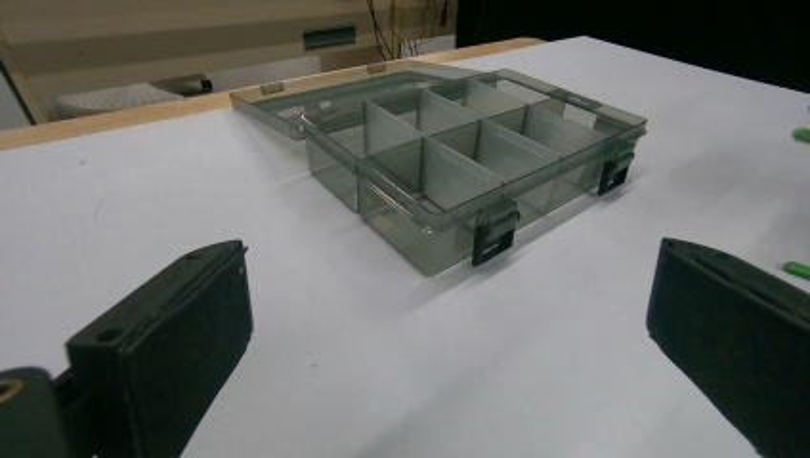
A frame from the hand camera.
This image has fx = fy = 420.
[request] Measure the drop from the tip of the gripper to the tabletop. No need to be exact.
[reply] 0.07m
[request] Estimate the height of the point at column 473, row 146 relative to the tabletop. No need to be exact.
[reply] 0.02m
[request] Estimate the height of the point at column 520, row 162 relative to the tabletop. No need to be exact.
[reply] 0.03m
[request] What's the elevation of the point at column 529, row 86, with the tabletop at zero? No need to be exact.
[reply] 0.03m
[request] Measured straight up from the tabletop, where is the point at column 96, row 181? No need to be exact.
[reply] 0.00m
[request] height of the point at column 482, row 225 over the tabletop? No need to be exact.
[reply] 0.03m
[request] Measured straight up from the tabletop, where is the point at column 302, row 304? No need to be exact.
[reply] 0.00m
